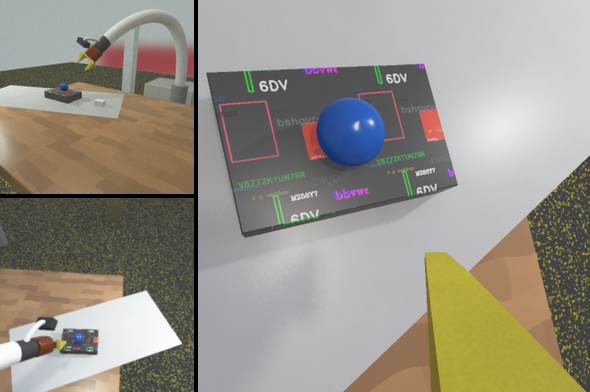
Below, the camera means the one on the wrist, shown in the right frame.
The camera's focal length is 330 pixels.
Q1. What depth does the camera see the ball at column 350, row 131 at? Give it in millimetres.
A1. It's 177 mm away.

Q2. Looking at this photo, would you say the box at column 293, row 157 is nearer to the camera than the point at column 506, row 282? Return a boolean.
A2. True

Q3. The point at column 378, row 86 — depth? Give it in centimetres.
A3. Depth: 23 cm.

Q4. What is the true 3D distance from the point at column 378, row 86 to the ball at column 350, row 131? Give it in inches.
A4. It's about 3 in.

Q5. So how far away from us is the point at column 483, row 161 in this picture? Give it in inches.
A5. The camera is 11 in from the point at column 483, row 161.

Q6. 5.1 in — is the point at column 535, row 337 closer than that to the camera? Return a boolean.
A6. False

